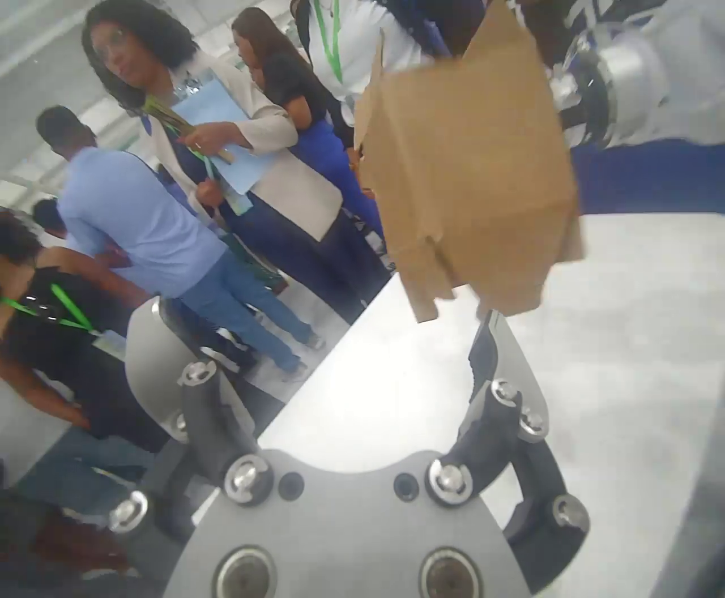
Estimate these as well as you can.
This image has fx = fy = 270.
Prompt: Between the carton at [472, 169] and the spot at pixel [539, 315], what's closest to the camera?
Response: The carton at [472, 169] is in front.

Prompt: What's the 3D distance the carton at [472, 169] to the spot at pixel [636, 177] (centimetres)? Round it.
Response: It comes to 66 cm.

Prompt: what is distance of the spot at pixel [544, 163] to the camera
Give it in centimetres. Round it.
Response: Somewhere near 12 cm.

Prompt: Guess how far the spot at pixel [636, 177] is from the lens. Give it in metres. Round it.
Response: Estimated at 0.50 m.

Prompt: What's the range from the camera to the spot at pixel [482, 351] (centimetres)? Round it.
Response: Close to 11 cm.

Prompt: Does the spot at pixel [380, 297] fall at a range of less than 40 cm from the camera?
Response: no

